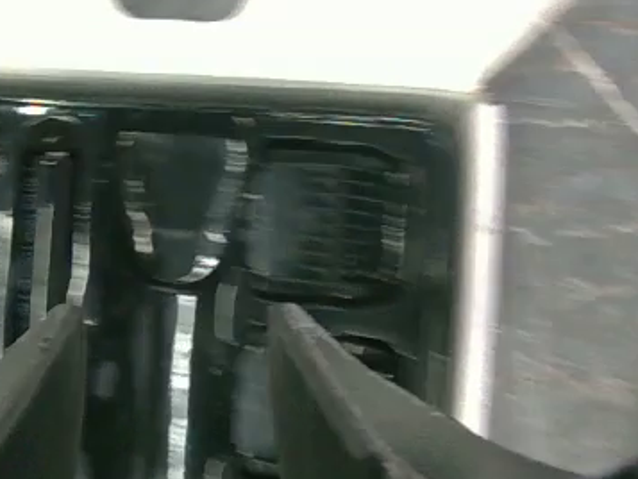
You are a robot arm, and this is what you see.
How far back from the lens is point (597, 431)? In millimeters, please. No need to be exact. Answer: ~309 mm
Along the optical axis, what's the offset from point (20, 16) to point (504, 81)? In millimeters, please. No need to be exact. Answer: ~71 mm
Point (506, 67) vs point (204, 286), which is nearer the lens? Answer: point (204, 286)
Could you check if point (411, 336) is closer to the camera than 500 mm? Answer: yes
Give me the range from the camera to point (356, 9). In millimeters, please. No need to be exact. Answer: ~243 mm
Determine the distance from point (506, 67) to point (204, 286). In millimeters, please. No need to be exact. Answer: ~143 mm
